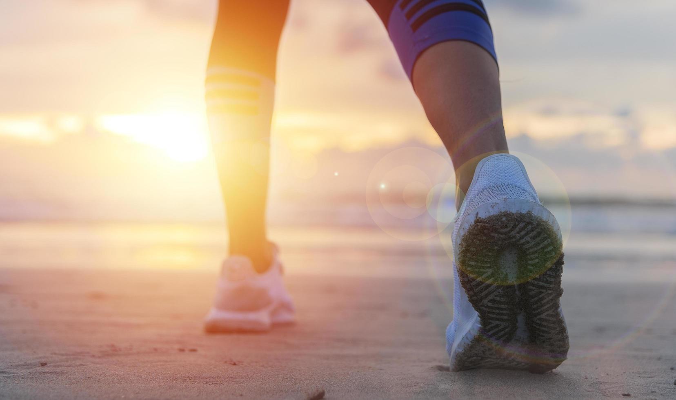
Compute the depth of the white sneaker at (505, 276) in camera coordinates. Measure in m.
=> Approx. 0.65 metres
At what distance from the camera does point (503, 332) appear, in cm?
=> Approx. 68 centimetres
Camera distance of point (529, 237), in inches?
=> Approx. 25 inches
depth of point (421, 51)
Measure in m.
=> Approx. 0.76 metres
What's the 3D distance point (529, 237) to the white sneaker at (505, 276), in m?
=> Approx. 0.04 metres
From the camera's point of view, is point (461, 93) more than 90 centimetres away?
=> No
